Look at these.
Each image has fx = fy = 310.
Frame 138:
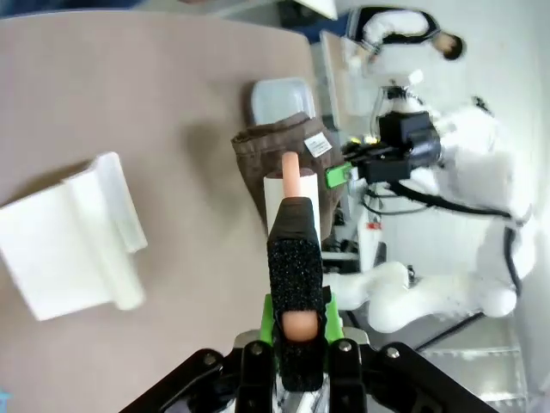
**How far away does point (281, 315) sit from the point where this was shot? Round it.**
Roughly 10cm

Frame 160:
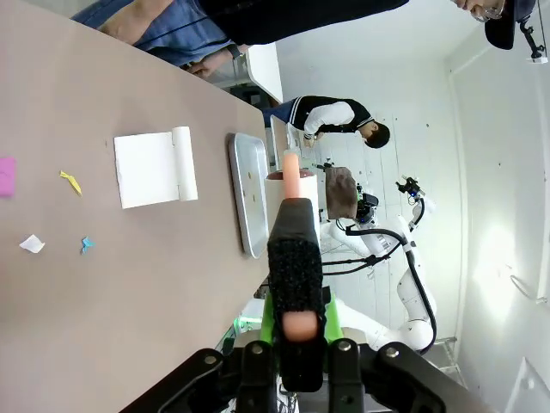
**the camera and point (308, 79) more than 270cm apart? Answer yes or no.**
Yes

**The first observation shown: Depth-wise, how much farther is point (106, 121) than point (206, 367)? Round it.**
Roughly 20cm

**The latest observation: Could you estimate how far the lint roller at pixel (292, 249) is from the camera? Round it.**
Roughly 10cm

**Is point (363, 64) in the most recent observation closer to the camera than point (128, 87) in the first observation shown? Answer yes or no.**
No

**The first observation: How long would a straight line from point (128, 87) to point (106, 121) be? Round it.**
Roughly 5cm

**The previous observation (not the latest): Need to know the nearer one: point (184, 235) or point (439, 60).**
Point (184, 235)

